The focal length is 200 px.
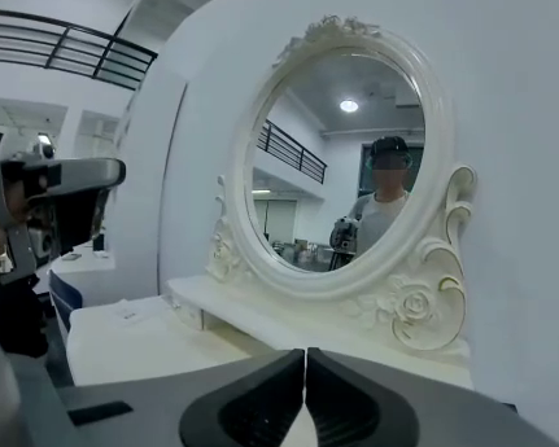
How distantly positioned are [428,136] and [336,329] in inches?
15.42

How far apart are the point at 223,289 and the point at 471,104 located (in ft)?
2.29

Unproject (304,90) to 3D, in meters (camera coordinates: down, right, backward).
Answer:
(-0.370, 0.056, -0.497)

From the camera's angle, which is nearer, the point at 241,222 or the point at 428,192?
the point at 428,192

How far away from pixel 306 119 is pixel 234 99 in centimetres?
36.7

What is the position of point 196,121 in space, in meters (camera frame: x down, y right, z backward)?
(-0.493, -0.403, -0.894)

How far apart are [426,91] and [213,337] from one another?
2.254 feet

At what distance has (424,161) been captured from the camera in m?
0.27

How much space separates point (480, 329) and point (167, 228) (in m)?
1.23

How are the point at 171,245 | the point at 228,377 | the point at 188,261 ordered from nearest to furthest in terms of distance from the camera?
1. the point at 228,377
2. the point at 188,261
3. the point at 171,245

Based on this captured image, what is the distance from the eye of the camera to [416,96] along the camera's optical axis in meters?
0.29

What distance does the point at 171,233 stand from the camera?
0.95m

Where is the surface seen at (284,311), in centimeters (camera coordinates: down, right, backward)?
(19.5, 0.8, -40.7)

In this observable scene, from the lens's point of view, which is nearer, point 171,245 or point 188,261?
point 188,261

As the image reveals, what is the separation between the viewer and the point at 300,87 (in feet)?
1.65

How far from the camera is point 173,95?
1.04 meters

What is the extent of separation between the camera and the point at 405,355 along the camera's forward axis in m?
0.24

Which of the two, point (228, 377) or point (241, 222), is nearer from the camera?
point (228, 377)

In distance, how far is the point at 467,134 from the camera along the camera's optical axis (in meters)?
0.23

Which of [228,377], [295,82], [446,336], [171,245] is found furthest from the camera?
[171,245]

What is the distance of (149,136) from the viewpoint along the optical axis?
992 millimetres

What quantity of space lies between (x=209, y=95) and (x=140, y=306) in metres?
0.91

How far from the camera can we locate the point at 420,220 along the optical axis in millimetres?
256
